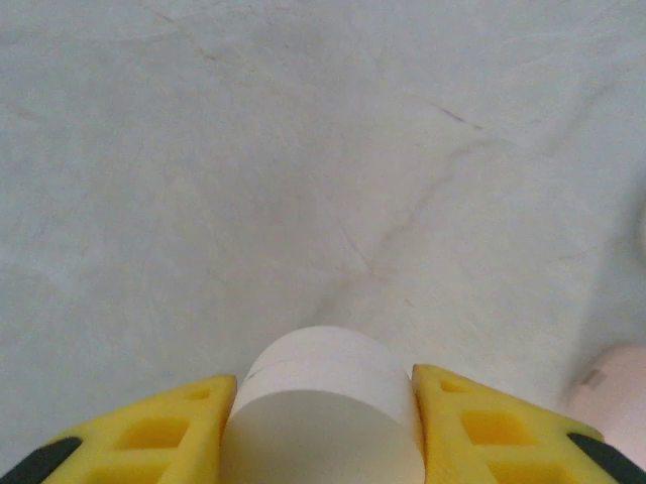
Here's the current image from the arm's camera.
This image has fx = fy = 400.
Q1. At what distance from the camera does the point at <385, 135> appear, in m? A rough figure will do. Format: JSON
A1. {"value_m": 0.15}

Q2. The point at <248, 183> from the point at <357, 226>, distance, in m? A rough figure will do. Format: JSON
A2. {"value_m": 0.04}

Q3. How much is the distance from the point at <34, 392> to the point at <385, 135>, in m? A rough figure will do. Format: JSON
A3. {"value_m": 0.16}

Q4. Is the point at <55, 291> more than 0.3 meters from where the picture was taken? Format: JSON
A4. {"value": false}

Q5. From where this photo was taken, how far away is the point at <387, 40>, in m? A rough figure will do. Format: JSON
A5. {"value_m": 0.15}

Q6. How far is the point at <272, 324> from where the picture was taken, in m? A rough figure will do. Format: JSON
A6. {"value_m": 0.15}

